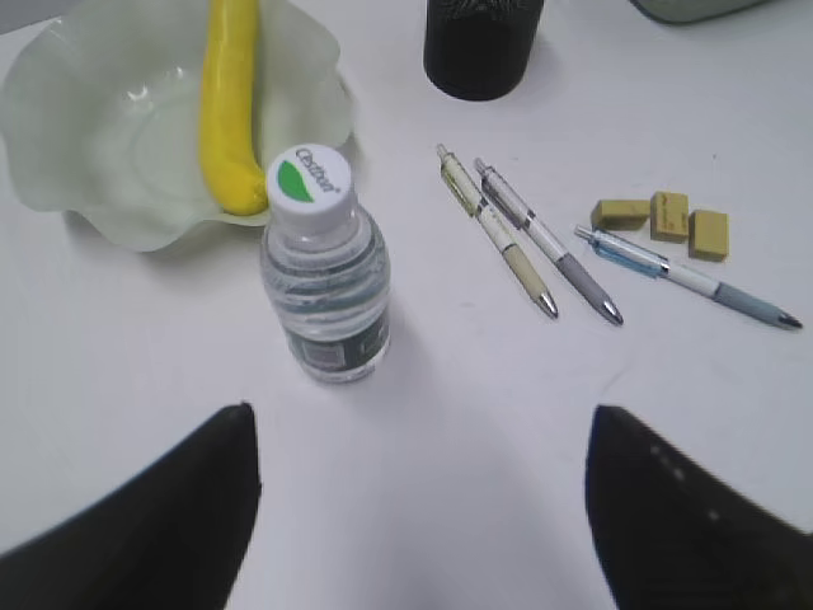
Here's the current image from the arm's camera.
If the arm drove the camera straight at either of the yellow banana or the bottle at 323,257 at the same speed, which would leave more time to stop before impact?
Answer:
The yellow banana
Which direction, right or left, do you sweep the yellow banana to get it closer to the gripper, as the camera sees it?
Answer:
Right
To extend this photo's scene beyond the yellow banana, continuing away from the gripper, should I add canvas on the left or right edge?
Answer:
Left
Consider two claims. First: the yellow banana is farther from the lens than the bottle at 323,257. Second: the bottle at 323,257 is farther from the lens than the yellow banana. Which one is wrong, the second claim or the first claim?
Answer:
The second claim
